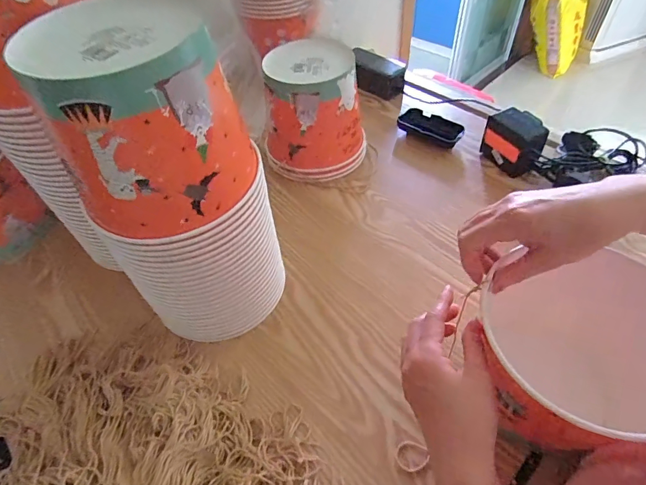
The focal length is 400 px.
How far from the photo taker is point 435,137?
665mm

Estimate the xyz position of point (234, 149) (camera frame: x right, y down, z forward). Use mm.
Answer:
(-73, -77, 329)

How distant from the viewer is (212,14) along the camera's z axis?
2.494 ft

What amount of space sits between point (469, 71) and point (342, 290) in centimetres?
214.7

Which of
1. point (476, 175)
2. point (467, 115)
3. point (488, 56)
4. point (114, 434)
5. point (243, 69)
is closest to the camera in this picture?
point (114, 434)

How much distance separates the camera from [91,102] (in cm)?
24.3

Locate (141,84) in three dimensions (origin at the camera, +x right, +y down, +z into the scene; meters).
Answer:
(-0.112, -0.097, 0.246)

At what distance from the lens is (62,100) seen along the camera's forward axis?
9.57 inches

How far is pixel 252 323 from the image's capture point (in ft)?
1.545

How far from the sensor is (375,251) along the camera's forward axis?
532mm

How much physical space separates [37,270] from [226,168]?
1.286 ft

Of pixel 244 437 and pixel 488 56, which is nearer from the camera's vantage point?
pixel 244 437

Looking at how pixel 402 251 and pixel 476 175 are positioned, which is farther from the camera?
pixel 476 175

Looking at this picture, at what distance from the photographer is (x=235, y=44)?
2.523 ft

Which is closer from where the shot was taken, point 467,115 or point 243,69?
point 467,115

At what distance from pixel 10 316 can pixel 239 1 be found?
626 millimetres

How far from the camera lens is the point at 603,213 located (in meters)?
0.292

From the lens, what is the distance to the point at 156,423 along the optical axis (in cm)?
36.5

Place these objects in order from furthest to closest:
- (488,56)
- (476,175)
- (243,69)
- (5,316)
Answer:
(488,56), (243,69), (476,175), (5,316)

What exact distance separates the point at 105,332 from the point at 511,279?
1.474ft

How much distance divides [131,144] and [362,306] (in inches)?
12.37

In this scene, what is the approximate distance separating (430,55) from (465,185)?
212.8 cm

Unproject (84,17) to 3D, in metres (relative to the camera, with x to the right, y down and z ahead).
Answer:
(-0.177, -0.167, 0.296)
